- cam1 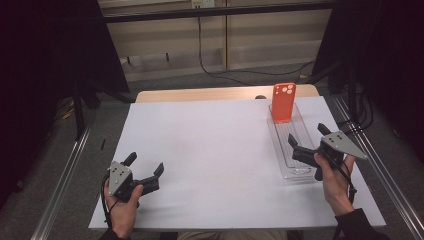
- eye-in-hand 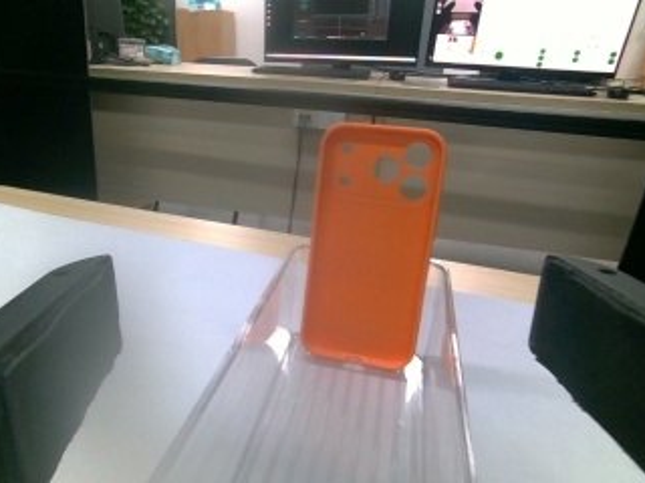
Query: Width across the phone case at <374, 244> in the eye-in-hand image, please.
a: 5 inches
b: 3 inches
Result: b
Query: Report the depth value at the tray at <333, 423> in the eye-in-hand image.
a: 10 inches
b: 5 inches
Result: a
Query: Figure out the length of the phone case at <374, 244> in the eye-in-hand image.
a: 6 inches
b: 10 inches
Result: a
